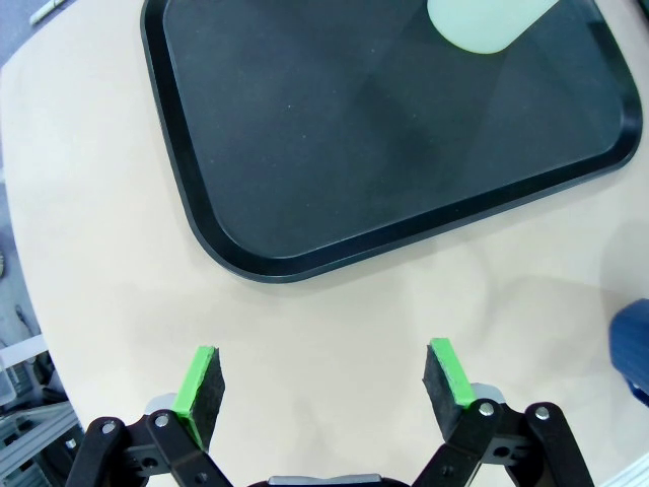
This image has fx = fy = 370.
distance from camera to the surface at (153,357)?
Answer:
about 9.5 in
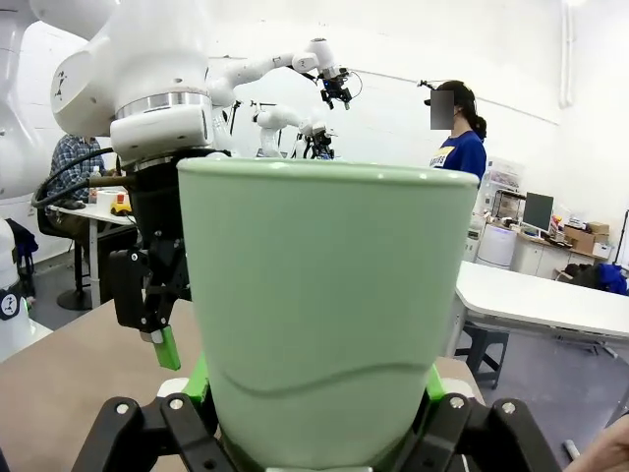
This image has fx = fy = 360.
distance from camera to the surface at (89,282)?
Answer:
about 91.1 in
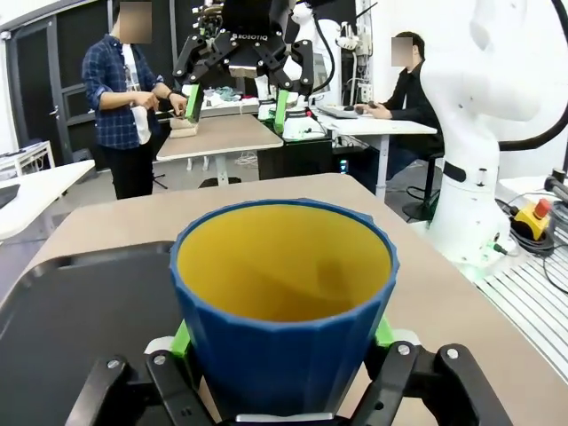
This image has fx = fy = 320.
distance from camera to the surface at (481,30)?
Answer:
about 16.6 in
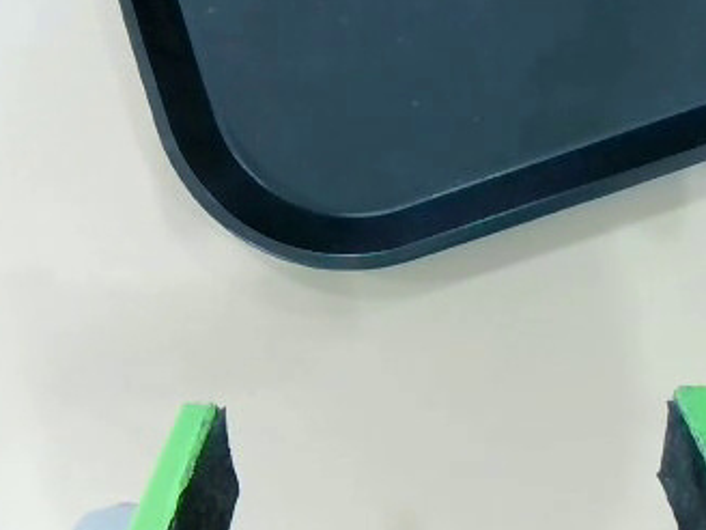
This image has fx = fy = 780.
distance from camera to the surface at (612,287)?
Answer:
about 8.7 in
